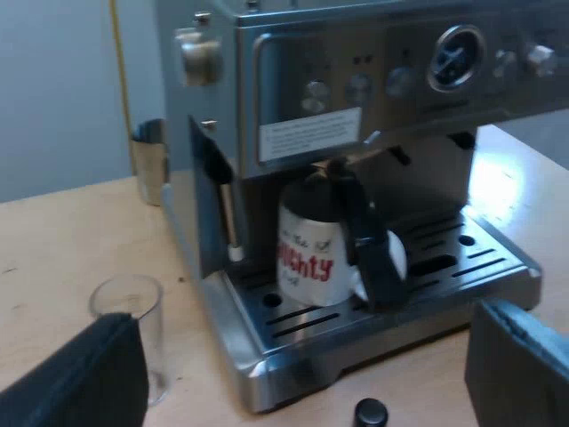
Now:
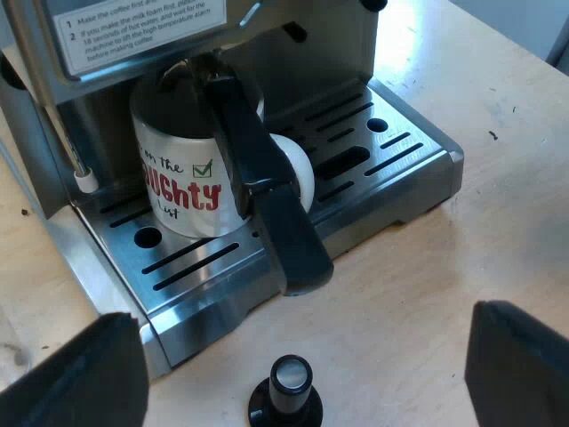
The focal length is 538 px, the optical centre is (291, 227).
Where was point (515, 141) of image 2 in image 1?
out of view
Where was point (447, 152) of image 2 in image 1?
[527, 268]
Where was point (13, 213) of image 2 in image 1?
[172, 277]
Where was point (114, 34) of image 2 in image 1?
[289, 140]
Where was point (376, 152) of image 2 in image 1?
[463, 260]
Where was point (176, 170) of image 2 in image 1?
[303, 245]
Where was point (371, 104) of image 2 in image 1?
[462, 224]
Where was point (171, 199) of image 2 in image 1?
[294, 269]
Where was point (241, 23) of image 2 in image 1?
[365, 142]
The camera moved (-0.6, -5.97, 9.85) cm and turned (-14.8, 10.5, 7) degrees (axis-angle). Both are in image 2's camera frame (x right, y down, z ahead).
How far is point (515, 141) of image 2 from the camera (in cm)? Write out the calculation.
Same point in image 1: out of view, so can't triangulate
Depth ≈ 55.5 cm
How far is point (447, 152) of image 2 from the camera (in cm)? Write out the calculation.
Same point in image 1: (527, 268)
Lens distortion: small
Without the rotation = (527, 268) rotated by (14.8, -10.5, -7) degrees = (415, 107)
Shift in y = 107 - 152 = -45 px
Pixels from centre = 107 - 227 = -120 px
Depth = (focal length · move down - pixels from centre · move ahead) / shift = (538 · (-5.97) - (-120) · 9.85) / (-45) = (-3211.86 - (-1182)) / (-45) = -2029.86 / (-45) = 45.1 cm
